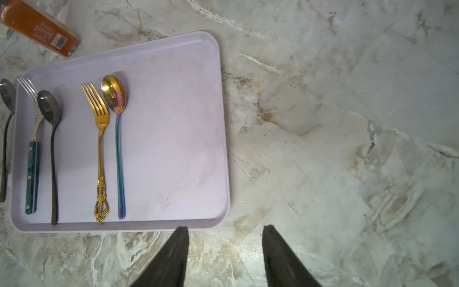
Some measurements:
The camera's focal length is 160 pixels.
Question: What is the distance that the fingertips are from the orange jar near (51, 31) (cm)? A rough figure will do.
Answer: The orange jar near (51, 31) is 39 centimetres away.

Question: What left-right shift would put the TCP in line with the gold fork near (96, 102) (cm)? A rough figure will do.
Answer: It's 22 centimetres left.

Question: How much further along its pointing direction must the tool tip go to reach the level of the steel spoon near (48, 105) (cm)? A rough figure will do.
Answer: Looks like 20 centimetres.

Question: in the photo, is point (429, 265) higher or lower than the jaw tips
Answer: Point (429, 265) is lower in the photo.

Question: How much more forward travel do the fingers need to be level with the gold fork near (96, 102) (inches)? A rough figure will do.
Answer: 8 inches more.

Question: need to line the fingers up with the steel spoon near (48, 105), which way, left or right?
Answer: Left for the steel spoon near (48, 105).

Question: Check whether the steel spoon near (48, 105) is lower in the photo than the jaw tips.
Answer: No.

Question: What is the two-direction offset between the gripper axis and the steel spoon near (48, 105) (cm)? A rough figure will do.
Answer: Go 30 centimetres left and 2 centimetres up.

